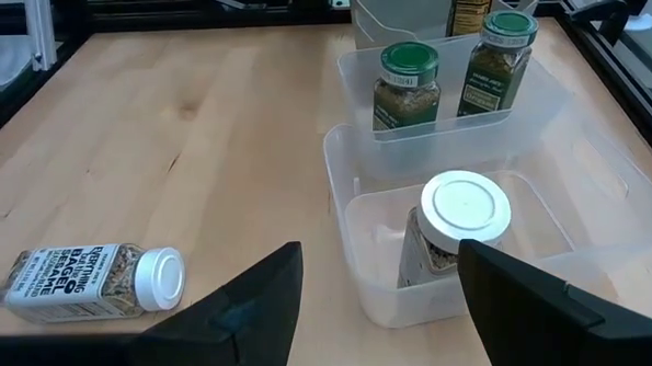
Working left-to-right across the frame, which of the white-lidded spice jar seen at <111, 281> and the green-lid jar seen at <500, 55> gets handled last, the white-lidded spice jar seen at <111, 281> or the green-lid jar seen at <500, 55>?
The green-lid jar.
If the green-lid jar seen at <500, 55> must leave the photo by the nearest side, which way does it travel, left or right?
Right.
